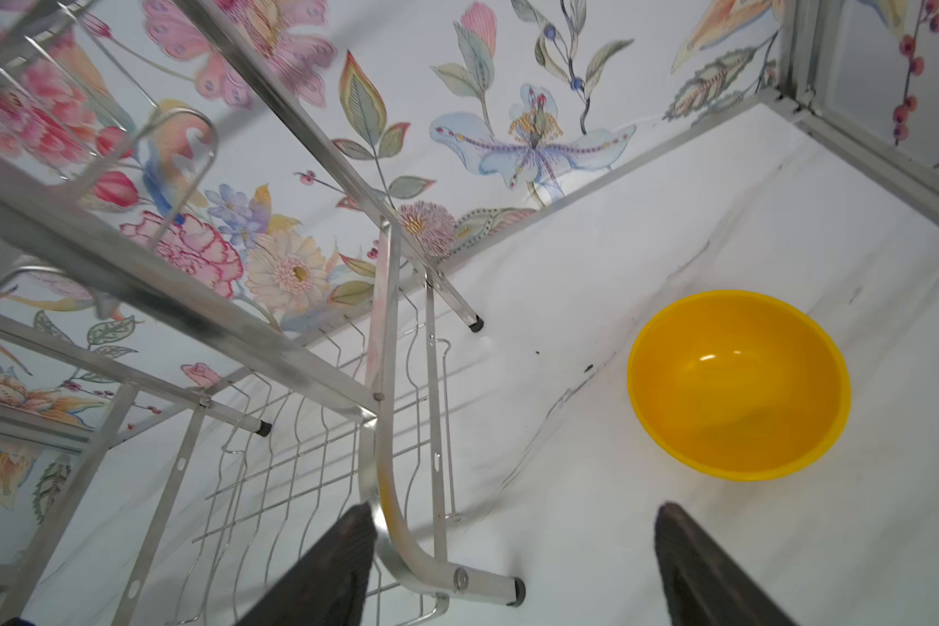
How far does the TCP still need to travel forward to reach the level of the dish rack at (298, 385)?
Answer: Around 68mm forward.
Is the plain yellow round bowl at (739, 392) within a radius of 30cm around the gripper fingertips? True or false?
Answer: true
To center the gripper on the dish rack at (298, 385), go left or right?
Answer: Left, as far as I can tell.
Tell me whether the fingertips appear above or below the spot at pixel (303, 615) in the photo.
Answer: The fingertips appear above the spot at pixel (303, 615) in the photo.
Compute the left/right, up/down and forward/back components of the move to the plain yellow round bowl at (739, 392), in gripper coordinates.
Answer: It's 159mm right, 70mm down and 139mm forward in the gripper's frame.
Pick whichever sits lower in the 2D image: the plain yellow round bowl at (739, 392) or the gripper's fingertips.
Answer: In the 2D image, the gripper's fingertips appear lower than the plain yellow round bowl at (739, 392).
